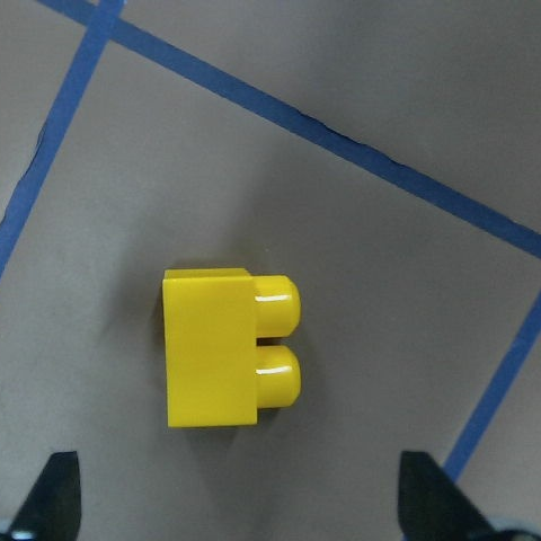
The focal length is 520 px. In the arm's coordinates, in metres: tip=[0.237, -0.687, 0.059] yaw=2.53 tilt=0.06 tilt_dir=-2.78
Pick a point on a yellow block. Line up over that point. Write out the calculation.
Yellow block: pixel (223, 377)
Spot straight below the gripper: (229, 405)
Gap right in the picture ≈ -0.002 m
Gap up in the picture ≈ 0.012 m
Picture right, in the arm's axes = (cos(yaw), sin(yaw)) = (cos(2.53), sin(2.53)) = (-0.819, 0.574)
Picture up, in the arm's axes = (-sin(yaw), cos(yaw)) = (-0.574, -0.819)
Move = gap right × picture right + gap up × picture up = -0.002 × (-0.819, 0.574) + 0.012 × (-0.574, -0.819) = (-0.005, -0.011) m
Target = tip + move = (0.237, -0.687) + (-0.005, -0.011) = (0.232, -0.698) m
Distance to move = √((-0.005)² + (-0.011)²) = 0.012 m
Lined up before moving (within 0.02 m)? 0.012 < 0.02, so yes
